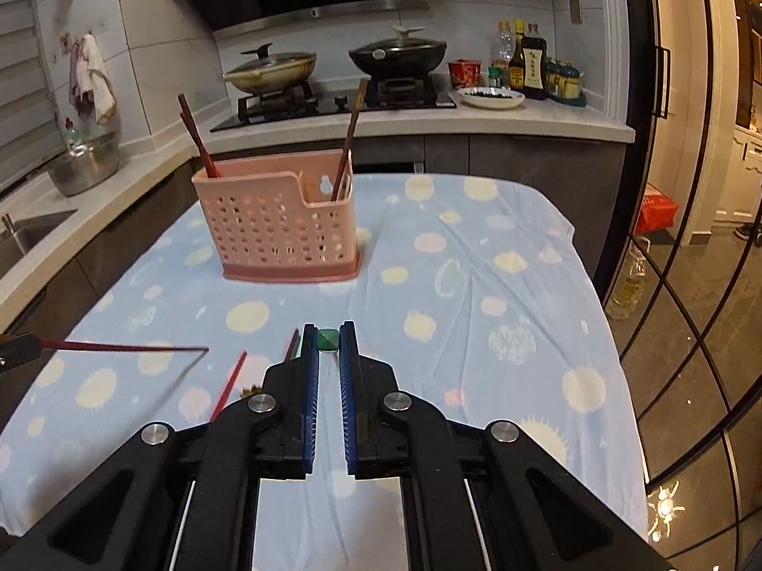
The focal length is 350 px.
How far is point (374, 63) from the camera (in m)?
0.915
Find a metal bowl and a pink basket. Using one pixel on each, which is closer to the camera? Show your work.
Metal bowl: at (93, 161), depth ≈ 77.6 cm
Pink basket: at (276, 226), depth ≈ 39.1 cm
Depths: 39.1 < 77.6
Closer: pink basket
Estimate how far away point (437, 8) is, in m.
1.054
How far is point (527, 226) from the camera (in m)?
0.462
